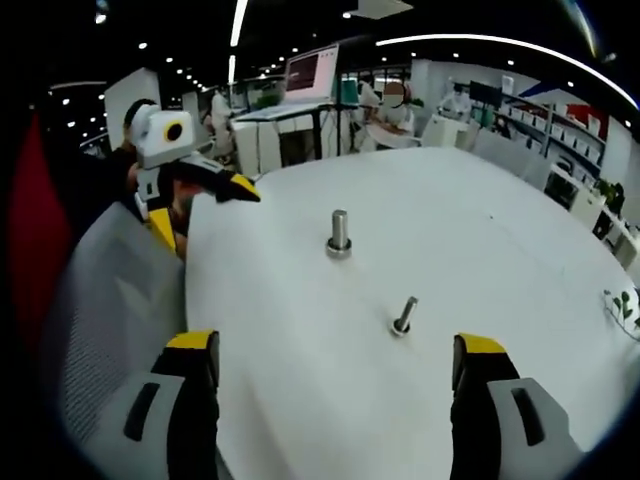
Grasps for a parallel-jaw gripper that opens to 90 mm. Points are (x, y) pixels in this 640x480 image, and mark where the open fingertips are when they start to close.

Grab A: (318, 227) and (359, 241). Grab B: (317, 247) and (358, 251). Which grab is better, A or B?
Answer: A

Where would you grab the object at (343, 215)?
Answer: [[320, 231], [359, 233]]

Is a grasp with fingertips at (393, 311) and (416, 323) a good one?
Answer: Yes

